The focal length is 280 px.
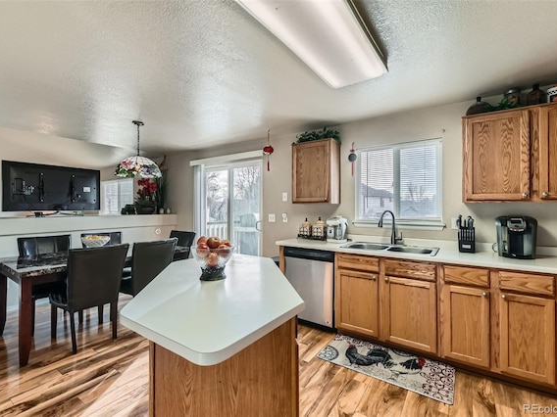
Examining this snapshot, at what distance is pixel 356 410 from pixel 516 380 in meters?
1.25

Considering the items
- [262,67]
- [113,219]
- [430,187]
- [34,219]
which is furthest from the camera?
[113,219]

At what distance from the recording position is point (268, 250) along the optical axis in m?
3.97

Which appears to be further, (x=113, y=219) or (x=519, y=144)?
(x=113, y=219)

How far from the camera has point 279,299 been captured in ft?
4.00

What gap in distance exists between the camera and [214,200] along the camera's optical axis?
4.65 meters

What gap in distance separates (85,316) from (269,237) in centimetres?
243

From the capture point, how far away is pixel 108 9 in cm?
137

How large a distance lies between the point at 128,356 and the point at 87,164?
5.86m

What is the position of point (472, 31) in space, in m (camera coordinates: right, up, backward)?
(1.09, 1.00, -1.58)

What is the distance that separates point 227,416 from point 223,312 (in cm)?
44

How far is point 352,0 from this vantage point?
1.32m

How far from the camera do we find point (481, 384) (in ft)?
6.73

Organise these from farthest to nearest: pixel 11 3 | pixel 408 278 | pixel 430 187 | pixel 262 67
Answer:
pixel 430 187 → pixel 408 278 → pixel 262 67 → pixel 11 3

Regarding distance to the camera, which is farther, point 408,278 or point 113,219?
point 113,219

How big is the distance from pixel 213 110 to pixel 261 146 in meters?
1.26

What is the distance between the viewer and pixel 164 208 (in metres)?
5.18

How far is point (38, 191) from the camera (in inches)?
179

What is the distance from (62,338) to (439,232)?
385 centimetres

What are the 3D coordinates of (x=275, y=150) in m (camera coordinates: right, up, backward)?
(-0.05, 0.81, -3.86)

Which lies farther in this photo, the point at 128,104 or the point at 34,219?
the point at 34,219

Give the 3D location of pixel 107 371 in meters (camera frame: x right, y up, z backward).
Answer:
(-1.35, -1.28, -2.14)

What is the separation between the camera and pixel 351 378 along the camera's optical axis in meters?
2.09
